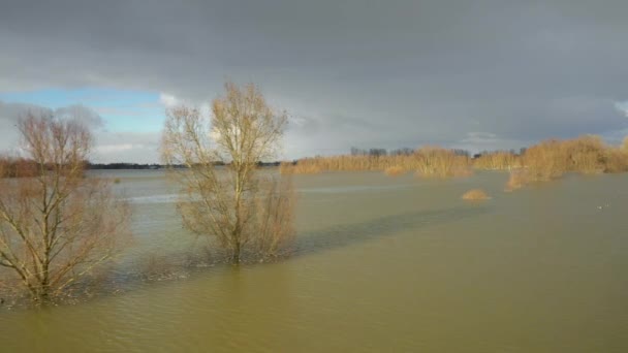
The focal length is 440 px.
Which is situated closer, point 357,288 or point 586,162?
point 357,288

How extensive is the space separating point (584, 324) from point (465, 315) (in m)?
2.32

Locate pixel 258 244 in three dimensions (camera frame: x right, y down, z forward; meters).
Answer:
(-2.00, 2.45, 16.00)

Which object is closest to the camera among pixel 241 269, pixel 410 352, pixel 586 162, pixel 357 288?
pixel 410 352

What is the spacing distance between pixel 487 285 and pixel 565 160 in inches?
2777

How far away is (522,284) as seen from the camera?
472 inches

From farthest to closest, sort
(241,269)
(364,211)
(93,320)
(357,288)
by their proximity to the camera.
1. (364,211)
2. (241,269)
3. (357,288)
4. (93,320)

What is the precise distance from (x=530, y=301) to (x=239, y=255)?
29.8 ft

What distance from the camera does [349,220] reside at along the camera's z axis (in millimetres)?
25078

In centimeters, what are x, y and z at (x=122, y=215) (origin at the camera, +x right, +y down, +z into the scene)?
(-531, 107, 1223)

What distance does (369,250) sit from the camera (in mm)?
16938

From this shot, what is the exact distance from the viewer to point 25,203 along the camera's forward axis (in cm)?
1088

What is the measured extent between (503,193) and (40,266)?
3831 centimetres

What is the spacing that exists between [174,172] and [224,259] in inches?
135

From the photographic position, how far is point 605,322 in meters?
9.16

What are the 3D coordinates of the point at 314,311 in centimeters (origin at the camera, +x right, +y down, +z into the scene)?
(1, 316, 1034)

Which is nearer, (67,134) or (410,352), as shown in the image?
(410,352)

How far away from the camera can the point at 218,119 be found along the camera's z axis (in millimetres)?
14836

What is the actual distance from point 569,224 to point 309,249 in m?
13.7

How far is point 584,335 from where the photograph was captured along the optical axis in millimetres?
8570

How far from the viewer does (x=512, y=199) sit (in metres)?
35.0

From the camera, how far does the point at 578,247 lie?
1650 cm

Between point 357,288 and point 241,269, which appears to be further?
point 241,269
